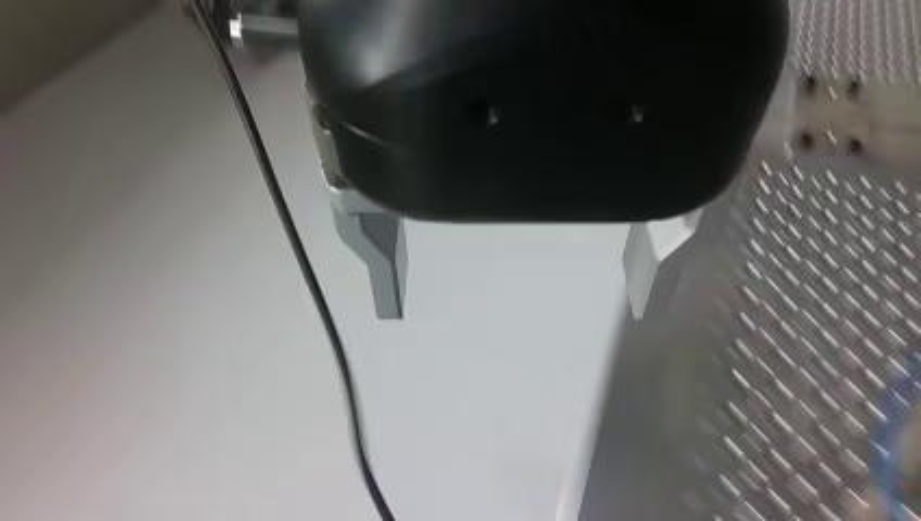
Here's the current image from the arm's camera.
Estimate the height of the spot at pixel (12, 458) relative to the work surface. approx. 0 mm
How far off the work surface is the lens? approx. 290 mm
